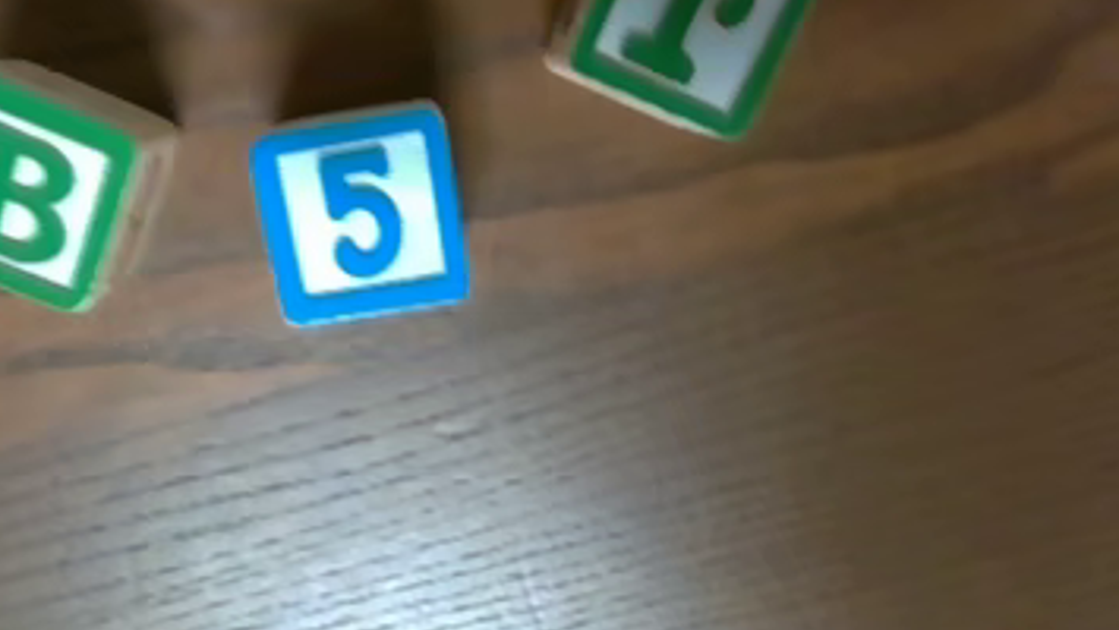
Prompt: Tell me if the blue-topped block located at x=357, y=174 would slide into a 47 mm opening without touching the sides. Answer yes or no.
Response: yes

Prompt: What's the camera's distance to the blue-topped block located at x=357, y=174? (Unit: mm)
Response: Looking through the camera, the blue-topped block located at x=357, y=174 is about 155 mm away.

